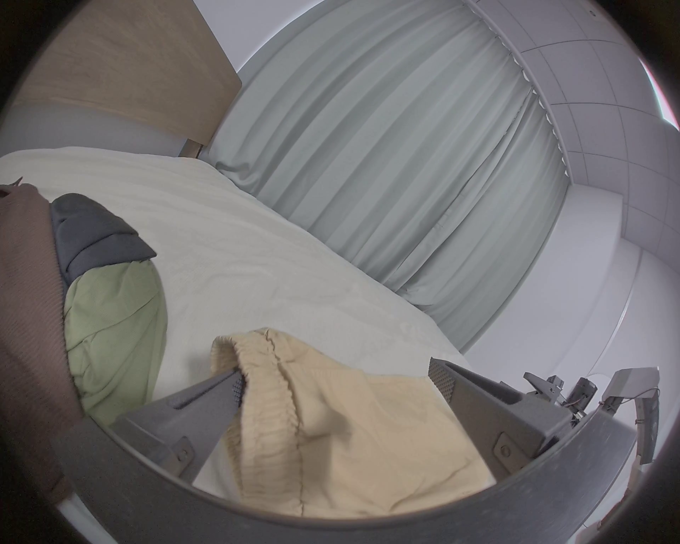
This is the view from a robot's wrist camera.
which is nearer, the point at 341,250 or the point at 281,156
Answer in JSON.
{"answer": "point at 281,156"}
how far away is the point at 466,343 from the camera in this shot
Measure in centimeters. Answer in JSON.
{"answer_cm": 163.3}
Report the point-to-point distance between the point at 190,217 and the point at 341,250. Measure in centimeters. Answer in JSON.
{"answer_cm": 88.5}
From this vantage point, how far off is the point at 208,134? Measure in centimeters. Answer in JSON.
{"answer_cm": 65.3}
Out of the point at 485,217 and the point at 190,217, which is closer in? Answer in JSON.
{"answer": "point at 190,217"}
